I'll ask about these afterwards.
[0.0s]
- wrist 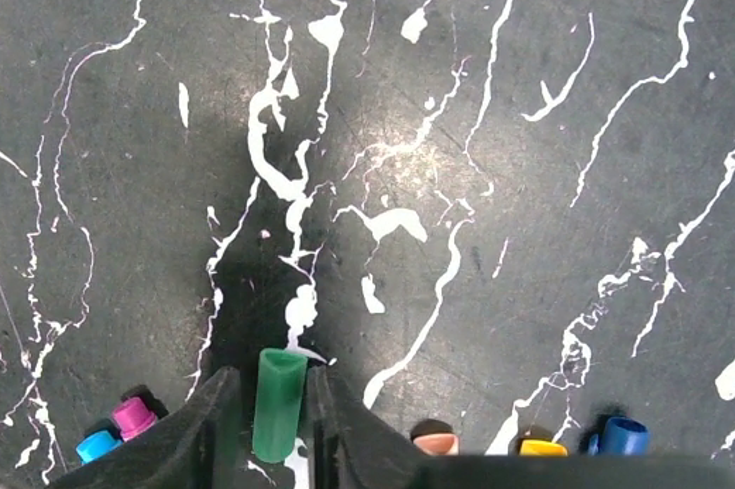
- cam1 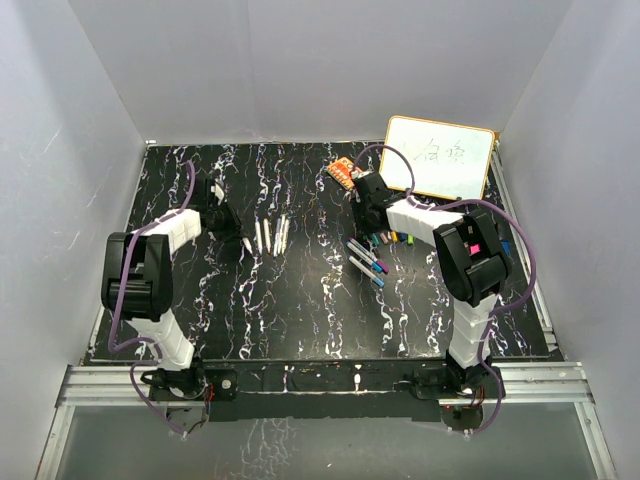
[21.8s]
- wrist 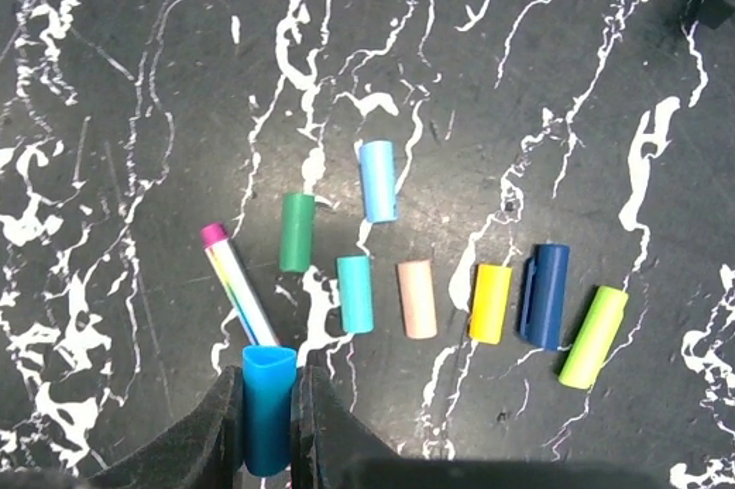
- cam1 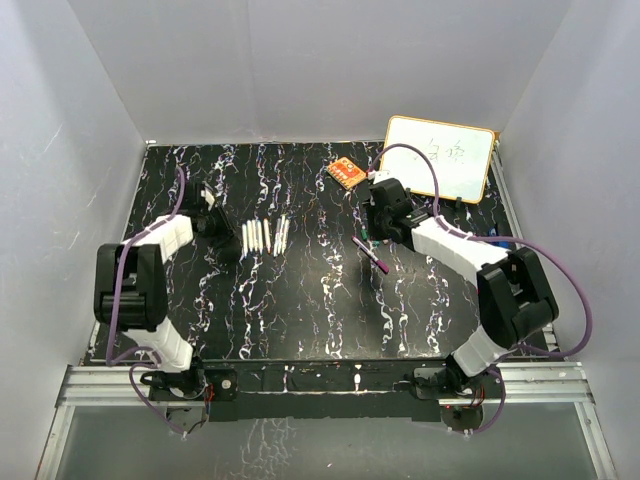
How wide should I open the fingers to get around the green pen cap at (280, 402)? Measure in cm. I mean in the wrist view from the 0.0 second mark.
1.2
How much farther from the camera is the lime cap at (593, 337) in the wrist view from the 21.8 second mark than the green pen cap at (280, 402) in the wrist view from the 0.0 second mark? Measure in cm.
6.6
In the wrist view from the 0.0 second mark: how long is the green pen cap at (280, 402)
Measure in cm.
3.2
